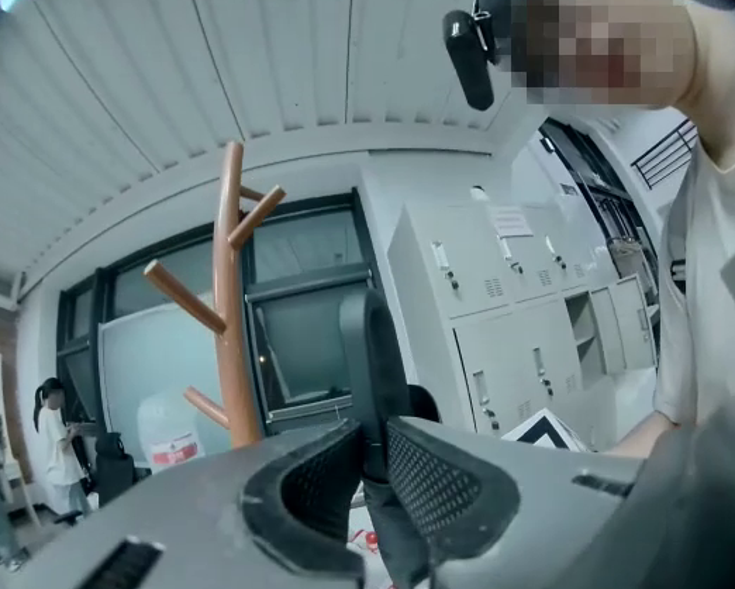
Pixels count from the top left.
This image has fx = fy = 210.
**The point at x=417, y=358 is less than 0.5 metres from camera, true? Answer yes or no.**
No

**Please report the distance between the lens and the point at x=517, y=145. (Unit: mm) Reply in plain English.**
The point at x=517, y=145 has a depth from the camera of 1418 millimetres.

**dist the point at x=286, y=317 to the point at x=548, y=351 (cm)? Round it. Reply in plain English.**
The real-world distance between the point at x=286, y=317 and the point at x=548, y=351 is approximately 148 centimetres.

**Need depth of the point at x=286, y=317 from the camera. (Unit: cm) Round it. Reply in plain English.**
Along the camera's viewing axis, the point at x=286, y=317 is 142 centimetres out.

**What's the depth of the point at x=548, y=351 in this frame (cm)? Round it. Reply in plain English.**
The estimated depth of the point at x=548, y=351 from the camera is 66 centimetres.

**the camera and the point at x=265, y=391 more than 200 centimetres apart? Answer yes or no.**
No

